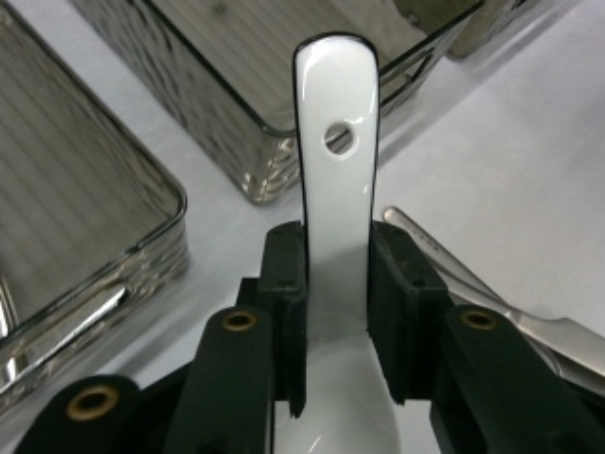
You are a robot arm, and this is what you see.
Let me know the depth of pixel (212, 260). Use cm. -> 21.9
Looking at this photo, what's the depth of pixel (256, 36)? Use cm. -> 27.3
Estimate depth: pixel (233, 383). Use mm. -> 55
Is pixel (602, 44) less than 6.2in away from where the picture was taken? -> no
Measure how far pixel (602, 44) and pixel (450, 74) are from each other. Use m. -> 0.157
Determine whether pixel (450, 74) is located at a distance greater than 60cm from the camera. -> no
